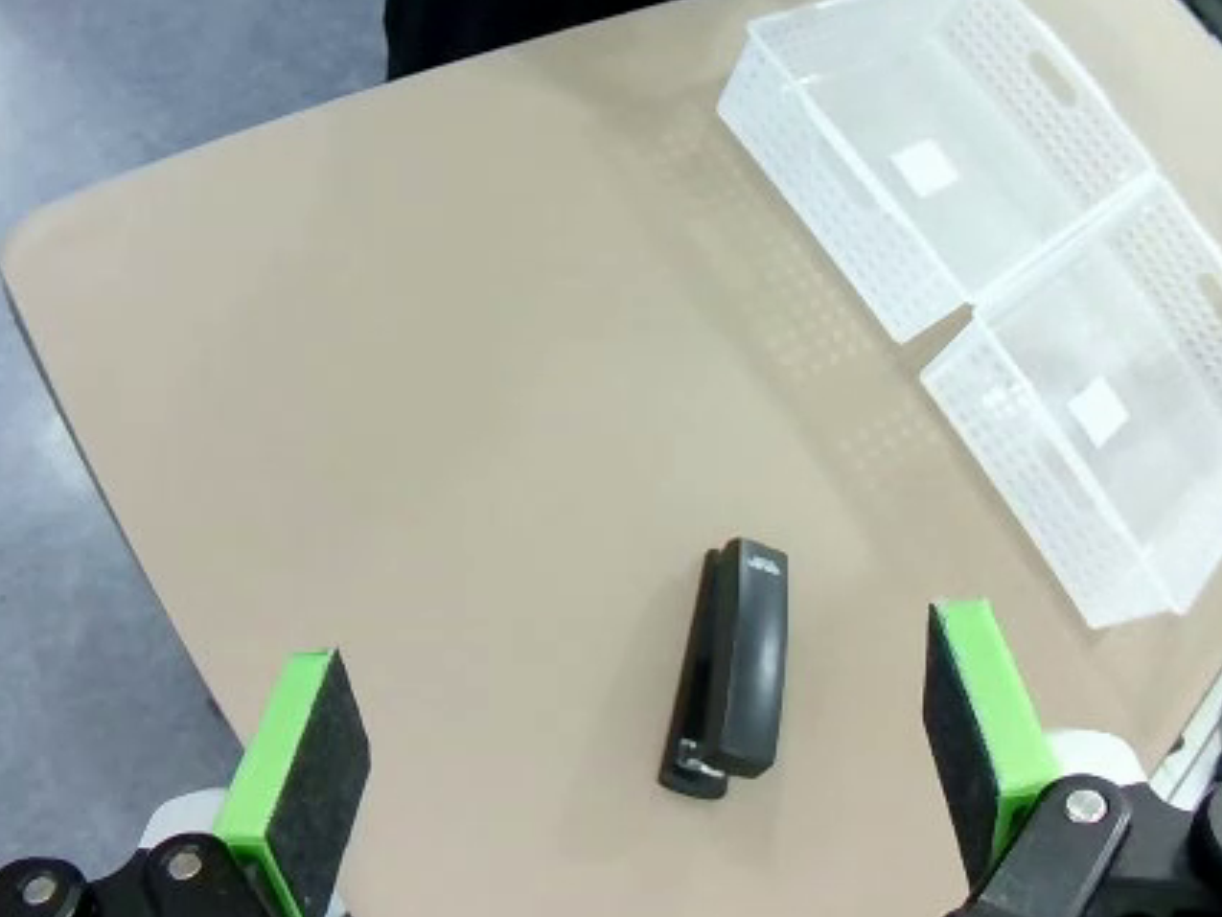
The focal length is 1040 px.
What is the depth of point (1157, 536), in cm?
60.4
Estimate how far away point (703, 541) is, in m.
0.512
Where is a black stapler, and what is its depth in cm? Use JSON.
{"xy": [734, 665], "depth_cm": 43.4}
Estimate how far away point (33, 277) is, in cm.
46.6
